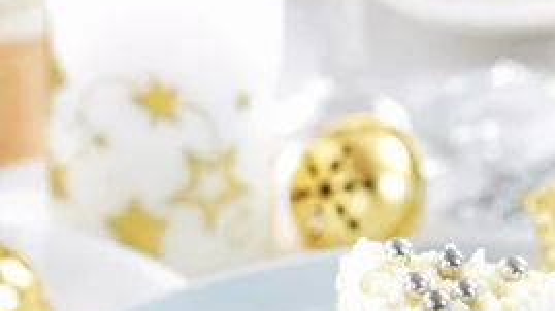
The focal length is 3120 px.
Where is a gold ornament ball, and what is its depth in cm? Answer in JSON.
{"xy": [355, 184], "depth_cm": 79.1}
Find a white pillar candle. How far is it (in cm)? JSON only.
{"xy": [164, 95], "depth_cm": 77.5}
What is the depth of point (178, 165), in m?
0.780
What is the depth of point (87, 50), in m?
0.774
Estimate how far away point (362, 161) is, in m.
0.792
